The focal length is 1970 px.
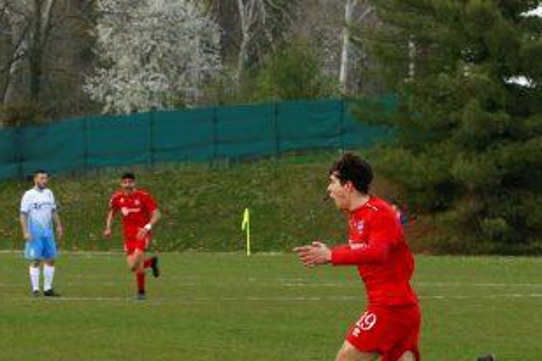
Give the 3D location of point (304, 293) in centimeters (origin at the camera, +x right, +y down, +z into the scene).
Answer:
(59, 199, 3453)

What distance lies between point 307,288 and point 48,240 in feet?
19.6

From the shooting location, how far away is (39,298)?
32.1 m

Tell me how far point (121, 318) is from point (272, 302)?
464 cm

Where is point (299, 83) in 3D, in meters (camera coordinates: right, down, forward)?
(1.11, -3.83, 77.44)

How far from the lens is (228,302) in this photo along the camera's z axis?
104 ft

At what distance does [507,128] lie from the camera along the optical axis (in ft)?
198

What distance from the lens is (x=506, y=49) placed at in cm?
6023

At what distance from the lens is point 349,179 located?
1282cm

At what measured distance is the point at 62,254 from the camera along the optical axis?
189 ft

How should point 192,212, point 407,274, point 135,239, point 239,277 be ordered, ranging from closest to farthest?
point 407,274, point 135,239, point 239,277, point 192,212

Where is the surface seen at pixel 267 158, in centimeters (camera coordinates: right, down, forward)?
(-13, -81, 7268)

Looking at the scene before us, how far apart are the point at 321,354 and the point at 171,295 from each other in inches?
478

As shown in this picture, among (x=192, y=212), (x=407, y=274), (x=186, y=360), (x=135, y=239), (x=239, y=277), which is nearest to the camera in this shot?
(x=407, y=274)

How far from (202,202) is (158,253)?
6981mm

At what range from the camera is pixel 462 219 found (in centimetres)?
6034

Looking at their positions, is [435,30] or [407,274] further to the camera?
[435,30]

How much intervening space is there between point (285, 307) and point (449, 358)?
361 inches

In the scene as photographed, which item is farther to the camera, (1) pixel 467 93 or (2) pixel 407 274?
(1) pixel 467 93

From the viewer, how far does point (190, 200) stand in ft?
227

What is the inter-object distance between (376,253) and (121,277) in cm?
2833

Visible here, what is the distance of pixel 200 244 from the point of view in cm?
6538

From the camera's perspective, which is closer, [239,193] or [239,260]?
[239,260]
